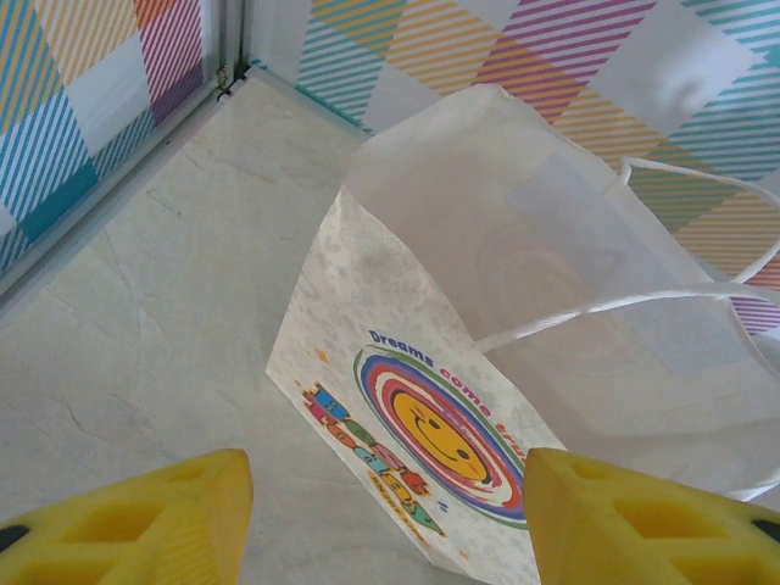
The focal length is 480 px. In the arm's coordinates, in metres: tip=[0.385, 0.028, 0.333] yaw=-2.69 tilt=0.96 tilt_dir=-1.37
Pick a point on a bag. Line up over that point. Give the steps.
Bag: pixel (472, 226)
Going straight down, the gripper lands at: (248, 519)
Error right in the image: about 0.064 m
Error up in the image: about 0.113 m
Image right, in the arm's axes = (cos(yaw), sin(yaw)) = (cos(-2.69), sin(-2.69)) = (-0.900, -0.436)
Image up, in the arm's axes = (-sin(yaw), cos(yaw)) = (0.436, -0.900)
Move = error right * image right + error up * image up = 0.064 * (-0.900, -0.436) + 0.113 * (0.436, -0.900) = (-0.008, -0.130) m
Goal = tip + move = (0.385, 0.028) + (-0.008, -0.130) = (0.377, -0.102) m
Length of the move = sqrt((-0.008)^2 + (-0.130)^2) = 0.130 m
Already lined up (within 0.02 m)? 0.130 >= 0.02, so no
